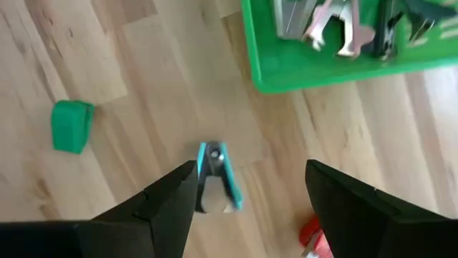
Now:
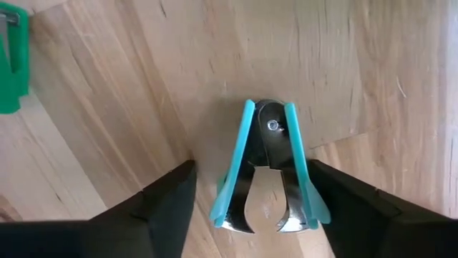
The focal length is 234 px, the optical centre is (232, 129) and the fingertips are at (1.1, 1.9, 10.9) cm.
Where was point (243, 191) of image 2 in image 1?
[200, 190]
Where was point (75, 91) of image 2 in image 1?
[111, 142]
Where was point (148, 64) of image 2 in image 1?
[150, 127]
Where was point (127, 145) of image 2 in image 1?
[136, 170]
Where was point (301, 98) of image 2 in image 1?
[230, 140]
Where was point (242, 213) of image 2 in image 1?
[199, 201]
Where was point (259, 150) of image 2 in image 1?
[208, 168]
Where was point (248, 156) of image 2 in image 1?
[203, 171]
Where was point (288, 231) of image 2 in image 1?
[226, 212]
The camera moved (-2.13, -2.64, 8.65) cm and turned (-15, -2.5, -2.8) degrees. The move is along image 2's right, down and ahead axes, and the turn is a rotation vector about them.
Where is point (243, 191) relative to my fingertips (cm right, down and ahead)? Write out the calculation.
In image 1: (200, 190)
Lens distortion: small
With the camera's turn undone = (200, 190) rotated by (15, 2.5, 2.8) degrees = (210, 126)
Shift in y = 126 − 191 = -65 px
Pixels from centre = 126 − 129 = -3 px
Depth = (focal length × move down − pixels from centre × move ahead) / shift = (234 × (-2.64) − (-3) × 8.65) / (-65) = (-617.76 − (-25.95)) / (-65) = -591.81 / (-65) = 9.1 cm
Right of the camera = (x − centre x) × depth / focal length = (243 − 232) × 9.1 / 234 = 0.4 cm
Down from the camera = (y − centre y) × depth / focal length = (191 − 129) × 9.1 / 234 = 2.4 cm
From the fingertips = (right, down, depth) − fingertips = (0.4, 2.4, 9.1) − (1.1, 1.9, 10.9) = (-0.7, 0.5, -1.8) cm
Between the fingers? yes
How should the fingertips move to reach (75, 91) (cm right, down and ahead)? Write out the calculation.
In image 1: (111, 142)
Lens distortion: small
With the camera's turn undone = (111, 142) rotated by (15, 2.5, 2.8) degrees = (122, 75)
Shift in x = 122 − 75 = 47 px
Pixels from centre = 122 − 232 = -110 px
Depth = (focal length × move right − pixels from centre × move ahead) / shift = (234 × (-2.13) − (-110) × 8.65) / 47 = (-498.42 − (-951.5)) / 47 = 453.08 / 47 = 9.6 cm
Right of the camera = (x − centre x) × depth / focal length = (75 − 232) × 9.6 / 234 = -6.4 cm
Down from the camera = (y − centre y) × depth / focal length = (91 − 129) × 9.6 / 234 = -1.6 cm
From the fingertips = (right, down, depth) − fingertips = (-6.4, -1.6, 9.6) − (1.1, 1.9, 10.9) = (-7.5, -3.5, -1.3) cm
Between the fingers? no
